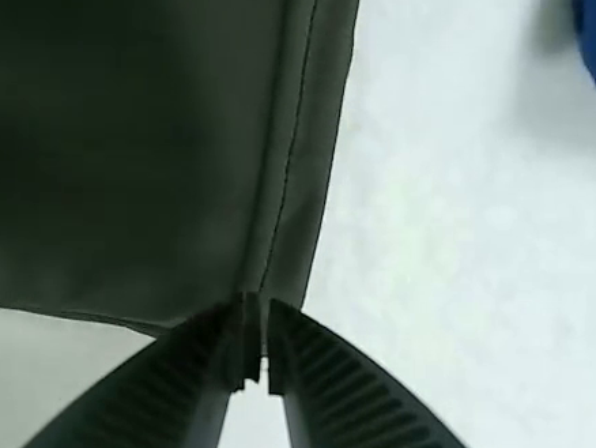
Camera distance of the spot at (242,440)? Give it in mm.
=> about 187 millimeters
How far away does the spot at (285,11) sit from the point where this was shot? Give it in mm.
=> about 162 millimeters
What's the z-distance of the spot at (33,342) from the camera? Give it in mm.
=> about 183 millimeters
